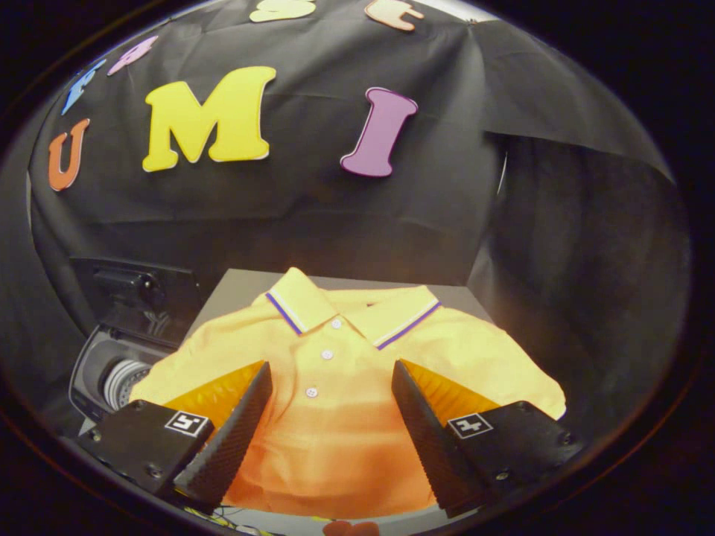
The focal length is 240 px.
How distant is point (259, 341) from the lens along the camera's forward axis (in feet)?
0.566

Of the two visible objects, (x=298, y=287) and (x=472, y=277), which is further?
(x=472, y=277)

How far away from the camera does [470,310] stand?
29.7cm

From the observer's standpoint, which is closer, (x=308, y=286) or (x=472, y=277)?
(x=308, y=286)

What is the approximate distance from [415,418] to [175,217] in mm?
725

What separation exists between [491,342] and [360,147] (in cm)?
54.1

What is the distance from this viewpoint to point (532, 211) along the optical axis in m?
0.437

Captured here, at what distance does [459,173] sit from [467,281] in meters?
0.354

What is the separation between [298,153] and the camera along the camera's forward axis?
498 millimetres

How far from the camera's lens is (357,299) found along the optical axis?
0.247 metres

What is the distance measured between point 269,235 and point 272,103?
40.7 centimetres

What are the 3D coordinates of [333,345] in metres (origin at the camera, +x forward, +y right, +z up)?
(0.186, -0.019, -0.073)

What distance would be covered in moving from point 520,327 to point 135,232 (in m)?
1.150

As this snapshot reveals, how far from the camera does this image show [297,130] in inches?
18.15

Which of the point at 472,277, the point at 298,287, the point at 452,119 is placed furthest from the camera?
the point at 472,277

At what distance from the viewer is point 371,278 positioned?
2.425 feet

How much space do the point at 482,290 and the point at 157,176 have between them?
0.977m

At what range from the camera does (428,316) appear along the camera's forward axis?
0.756ft

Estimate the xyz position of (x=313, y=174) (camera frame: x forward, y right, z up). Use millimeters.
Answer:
(540, -103, 263)

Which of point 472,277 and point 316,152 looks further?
point 472,277

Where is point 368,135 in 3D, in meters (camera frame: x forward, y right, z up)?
(0.498, 0.033, 0.370)

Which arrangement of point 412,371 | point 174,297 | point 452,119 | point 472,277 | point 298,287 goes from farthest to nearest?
point 472,277
point 452,119
point 174,297
point 298,287
point 412,371

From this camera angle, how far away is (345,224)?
0.637 meters
